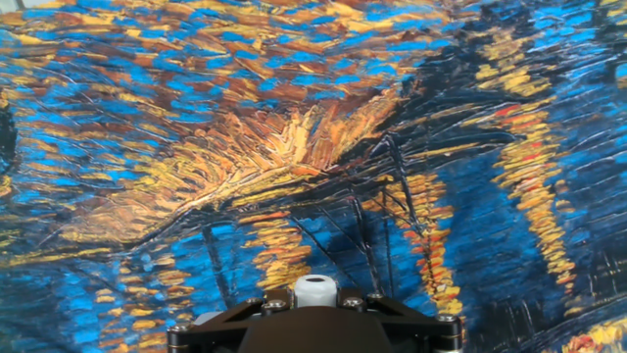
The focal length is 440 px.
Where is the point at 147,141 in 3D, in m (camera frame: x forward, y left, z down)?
(0.509, 0.195, -0.047)

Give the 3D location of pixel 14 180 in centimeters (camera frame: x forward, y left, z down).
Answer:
(51.3, 35.2, -0.2)

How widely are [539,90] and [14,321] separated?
2.185 feet

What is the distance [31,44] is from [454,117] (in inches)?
19.19

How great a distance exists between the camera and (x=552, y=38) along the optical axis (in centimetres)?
49.9

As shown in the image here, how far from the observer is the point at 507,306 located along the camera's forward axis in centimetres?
51.9

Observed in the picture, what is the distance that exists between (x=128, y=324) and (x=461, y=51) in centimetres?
49.8

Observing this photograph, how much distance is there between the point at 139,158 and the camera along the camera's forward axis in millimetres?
510

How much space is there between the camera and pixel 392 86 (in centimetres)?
50.3

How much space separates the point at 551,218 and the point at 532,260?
53mm

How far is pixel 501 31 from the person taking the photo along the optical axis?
498 millimetres

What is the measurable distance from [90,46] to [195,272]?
0.928ft

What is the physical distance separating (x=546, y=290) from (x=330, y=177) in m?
0.283

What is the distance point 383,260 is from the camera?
1.693ft

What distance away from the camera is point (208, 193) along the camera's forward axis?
0.513 m

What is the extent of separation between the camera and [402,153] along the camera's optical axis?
0.508m

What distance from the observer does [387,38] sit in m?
0.499

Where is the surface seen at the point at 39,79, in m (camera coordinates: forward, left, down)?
(0.507, 0.318, -0.118)
